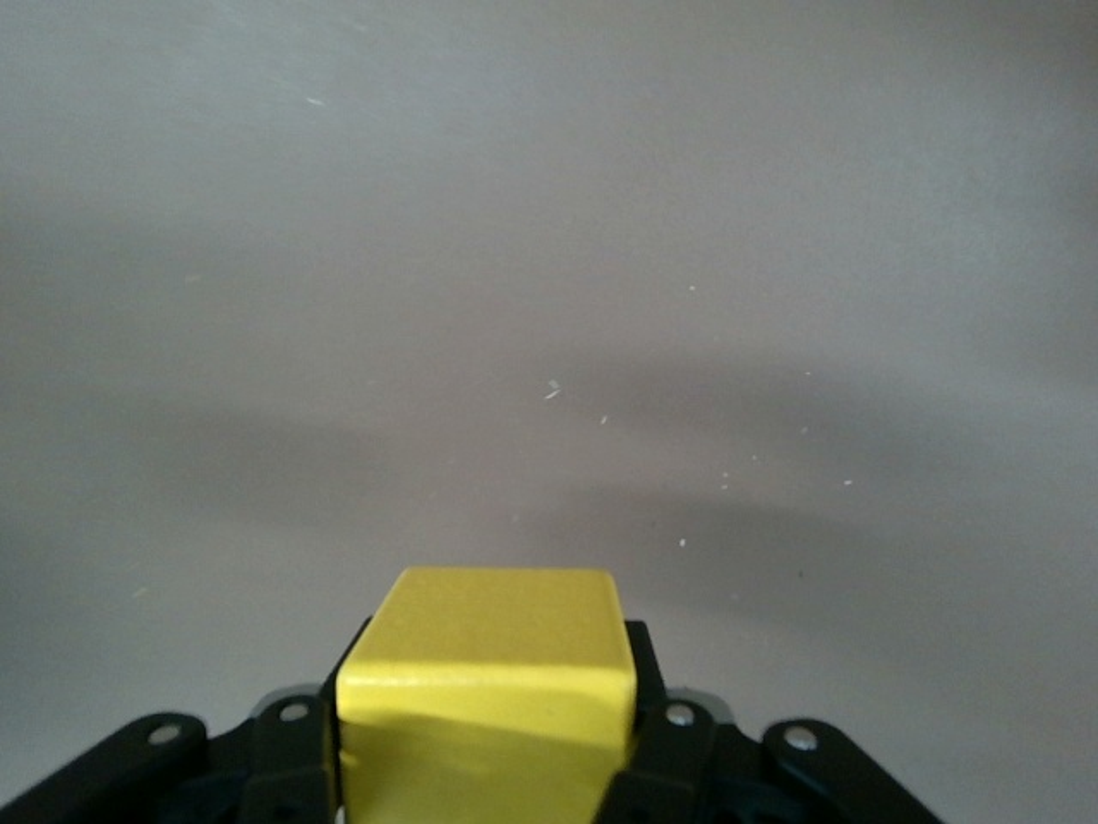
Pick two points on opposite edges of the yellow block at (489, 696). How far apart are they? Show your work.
Real span ~ 5.1 cm
Endpoints: (337, 696), (633, 696)
Span in the image = 633 - 337 = 296 px
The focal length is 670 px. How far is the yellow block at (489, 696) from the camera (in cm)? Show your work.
Distance = focal length * real span / span in the image = 670 * 5.1 / 296 = 11.5 cm
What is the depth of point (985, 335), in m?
0.293
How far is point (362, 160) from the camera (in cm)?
28.0
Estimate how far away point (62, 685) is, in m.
0.359
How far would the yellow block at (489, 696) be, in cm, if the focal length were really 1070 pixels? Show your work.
Distance = focal length * real span / span in the image = 1070 * 5.1 / 296 = 18.4 cm
